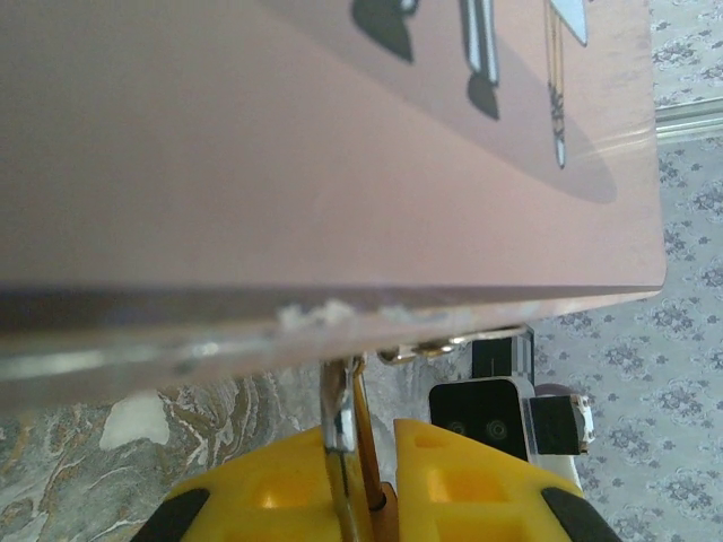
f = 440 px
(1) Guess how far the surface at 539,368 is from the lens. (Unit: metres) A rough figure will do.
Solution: 0.69 metres
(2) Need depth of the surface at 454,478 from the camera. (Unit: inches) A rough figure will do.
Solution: 3 inches
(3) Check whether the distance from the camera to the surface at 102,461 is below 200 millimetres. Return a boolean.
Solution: true
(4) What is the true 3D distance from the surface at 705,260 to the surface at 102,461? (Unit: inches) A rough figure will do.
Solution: 30 inches
